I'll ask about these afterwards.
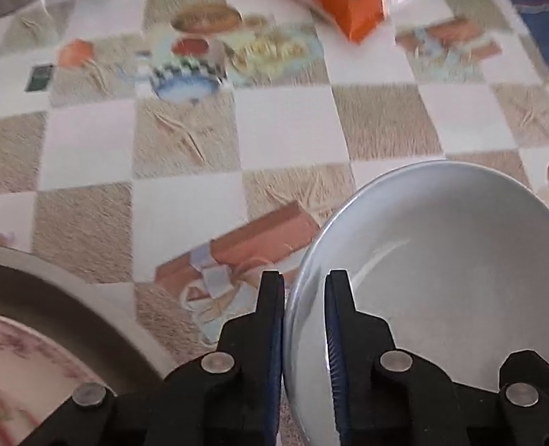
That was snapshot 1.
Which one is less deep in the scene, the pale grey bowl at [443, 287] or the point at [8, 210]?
the pale grey bowl at [443, 287]

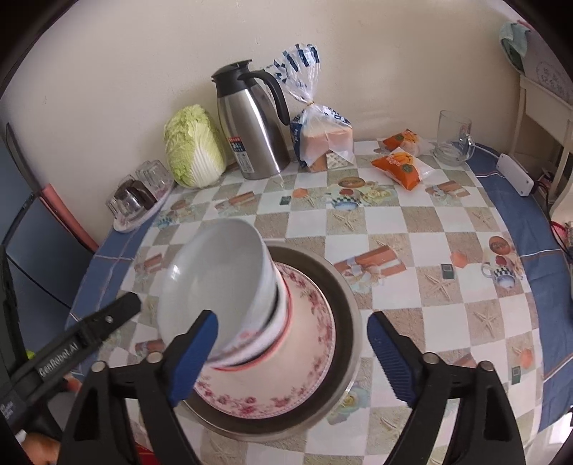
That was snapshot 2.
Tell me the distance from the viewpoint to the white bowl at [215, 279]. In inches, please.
7.1 inches

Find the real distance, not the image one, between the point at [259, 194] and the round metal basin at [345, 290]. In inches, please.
12.3 inches

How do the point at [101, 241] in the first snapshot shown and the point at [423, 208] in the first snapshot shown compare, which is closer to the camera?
the point at [423, 208] in the first snapshot shown

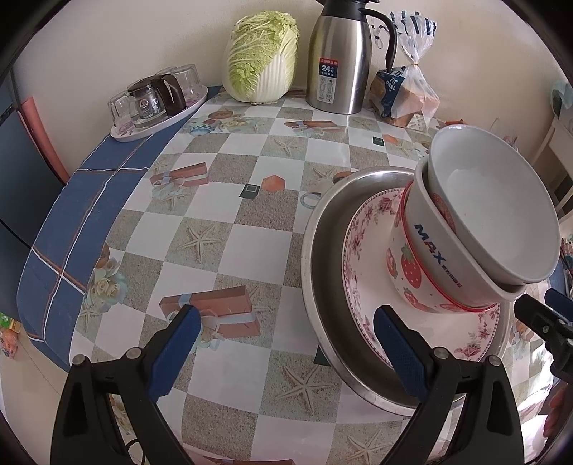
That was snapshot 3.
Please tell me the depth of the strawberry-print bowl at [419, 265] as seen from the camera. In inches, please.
4.3 inches

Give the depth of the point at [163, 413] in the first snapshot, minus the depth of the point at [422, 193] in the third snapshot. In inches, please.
-1.0 inches

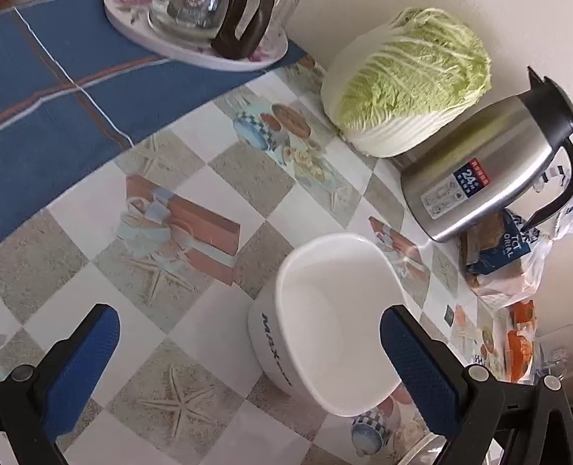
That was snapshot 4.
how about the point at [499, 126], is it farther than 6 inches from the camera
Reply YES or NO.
YES

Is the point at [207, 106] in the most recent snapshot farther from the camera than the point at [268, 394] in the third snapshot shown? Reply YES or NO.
YES

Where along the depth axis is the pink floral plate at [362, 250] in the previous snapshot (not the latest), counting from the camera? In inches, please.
7.1 inches

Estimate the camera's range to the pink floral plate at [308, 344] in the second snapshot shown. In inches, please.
8.8 inches

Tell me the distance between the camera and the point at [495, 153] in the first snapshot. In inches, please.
10.3 inches

